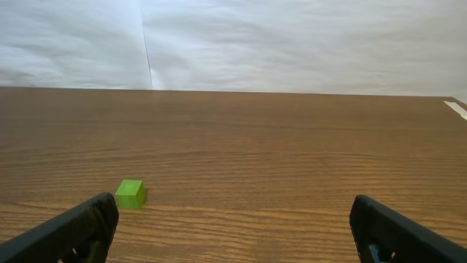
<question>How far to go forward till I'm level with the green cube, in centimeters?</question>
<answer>15.5 centimeters</answer>
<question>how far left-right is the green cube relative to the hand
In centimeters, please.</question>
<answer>13.2 centimeters left</answer>
